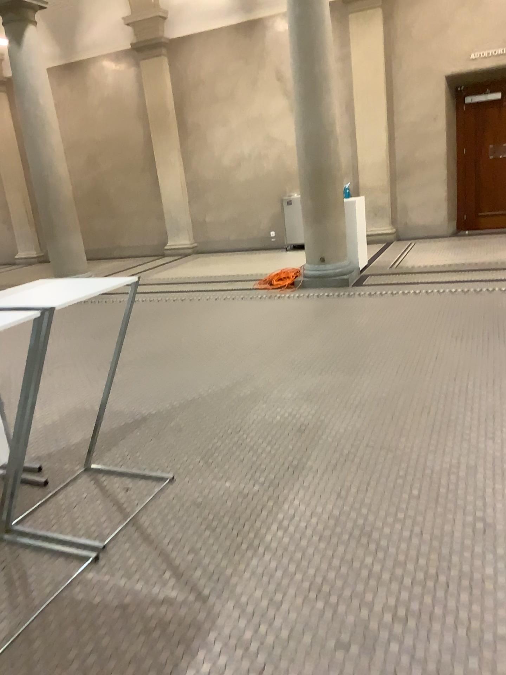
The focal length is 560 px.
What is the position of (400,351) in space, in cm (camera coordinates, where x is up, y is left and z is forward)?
(-17, -119, 450)

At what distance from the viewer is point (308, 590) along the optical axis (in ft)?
6.74

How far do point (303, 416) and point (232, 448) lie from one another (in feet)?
1.80

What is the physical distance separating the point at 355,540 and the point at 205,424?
1461 mm

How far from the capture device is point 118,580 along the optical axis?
2.22m

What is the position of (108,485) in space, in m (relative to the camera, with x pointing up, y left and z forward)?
(-0.81, 0.75, 2.93)

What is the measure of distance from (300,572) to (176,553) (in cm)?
54

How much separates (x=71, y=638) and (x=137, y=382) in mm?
2576

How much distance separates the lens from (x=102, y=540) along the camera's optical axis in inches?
97.6

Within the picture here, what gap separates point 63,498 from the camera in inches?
113

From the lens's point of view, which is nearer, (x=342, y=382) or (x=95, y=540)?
(x=95, y=540)

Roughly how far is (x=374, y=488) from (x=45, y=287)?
5.80 ft

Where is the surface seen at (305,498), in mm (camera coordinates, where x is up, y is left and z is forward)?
(-794, -255, 2645)

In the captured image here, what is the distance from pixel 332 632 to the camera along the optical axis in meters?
1.86

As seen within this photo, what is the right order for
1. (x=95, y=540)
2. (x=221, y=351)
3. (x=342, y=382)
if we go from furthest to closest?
(x=221, y=351) > (x=342, y=382) > (x=95, y=540)

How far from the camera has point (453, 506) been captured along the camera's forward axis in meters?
2.45

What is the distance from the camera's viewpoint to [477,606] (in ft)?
6.26

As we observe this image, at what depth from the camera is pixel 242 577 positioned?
2158mm

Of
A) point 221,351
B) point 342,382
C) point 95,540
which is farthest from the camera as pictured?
point 221,351

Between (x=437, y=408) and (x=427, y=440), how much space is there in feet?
1.38

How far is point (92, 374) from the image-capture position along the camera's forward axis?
4.69m

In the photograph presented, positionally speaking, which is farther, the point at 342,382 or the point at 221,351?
the point at 221,351
